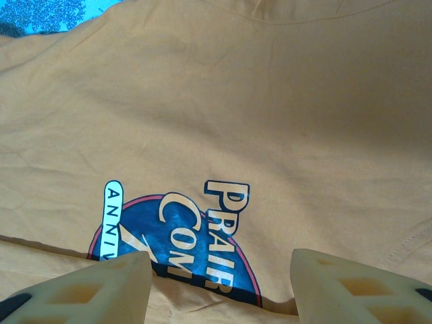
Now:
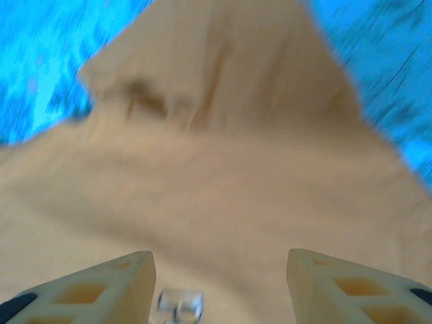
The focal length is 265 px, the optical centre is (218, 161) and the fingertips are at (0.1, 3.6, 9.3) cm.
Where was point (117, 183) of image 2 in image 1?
[172, 70]
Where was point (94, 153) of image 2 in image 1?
[150, 38]
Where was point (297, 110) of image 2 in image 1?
out of view
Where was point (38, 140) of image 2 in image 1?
[91, 26]
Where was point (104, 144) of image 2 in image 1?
[162, 28]
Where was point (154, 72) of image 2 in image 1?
out of view
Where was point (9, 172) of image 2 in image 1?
[59, 58]
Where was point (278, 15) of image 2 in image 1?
out of view
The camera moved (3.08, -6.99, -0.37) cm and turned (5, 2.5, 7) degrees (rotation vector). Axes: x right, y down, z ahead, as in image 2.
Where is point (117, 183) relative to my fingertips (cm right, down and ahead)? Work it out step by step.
Match in image 1: (172, 70)
Lens distortion: small
Without the rotation = (172, 70) rotated by (-5, -2.5, -7) degrees = (152, 101)
Shift in y = 101 - 183 = -82 px
Pixels from centre = 101 - 161 = -60 px
Depth = (focal length * move down - pixels from centre * move ahead) / shift = (265 * (-6.99) - (-60) * (-0.37)) / (-82) = (-1852.35 - 22.2) / (-82) = -1874.55 / (-82) = 22.9 cm
Right of the camera = (x - centre x) * depth / focal length = (117 - 218) * 22.9 / 265 = -8.7 cm
Down from the camera = (y - centre y) * depth / focal length = (183 - 161) * 22.9 / 265 = 1.9 cm
Offset = (right, down, depth) - fingertips = (-8.7, 1.9, 22.9) - (0.1, 3.6, 9.3) = (-8.8, -1.7, 13.6) cm
Between the fingers? no
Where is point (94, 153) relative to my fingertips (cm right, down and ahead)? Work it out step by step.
Match in image 1: (150, 38)
Lens distortion: small
Without the rotation = (150, 38) rotated by (-5, -2.5, -7) degrees = (127, 73)
Shift in y = 73 - 153 = -80 px
Pixels from centre = 73 - 161 = -88 px
Depth = (focal length * move down - pixels from centre * move ahead) / shift = (265 * (-6.99) - (-88) * (-0.37)) / (-80) = (-1852.35 - 32.56) / (-80) = -1884.91 / (-80) = 23.6 cm
Right of the camera = (x - centre x) * depth / focal length = (94 - 218) * 23.6 / 265 = -11.0 cm
Down from the camera = (y - centre y) * depth / focal length = (153 - 161) * 23.6 / 265 = -0.7 cm
Offset = (right, down, depth) - fingertips = (-11.0, -0.7, 23.6) - (0.1, 3.6, 9.3) = (-11.1, -4.3, 14.3) cm
Between the fingers? no
